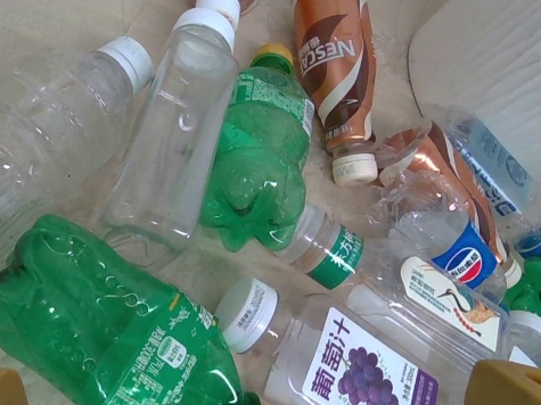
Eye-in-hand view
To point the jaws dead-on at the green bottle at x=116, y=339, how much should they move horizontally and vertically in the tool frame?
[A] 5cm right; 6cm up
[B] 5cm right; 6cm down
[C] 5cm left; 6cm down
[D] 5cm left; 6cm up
C

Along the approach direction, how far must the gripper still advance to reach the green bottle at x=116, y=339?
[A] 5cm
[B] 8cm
B

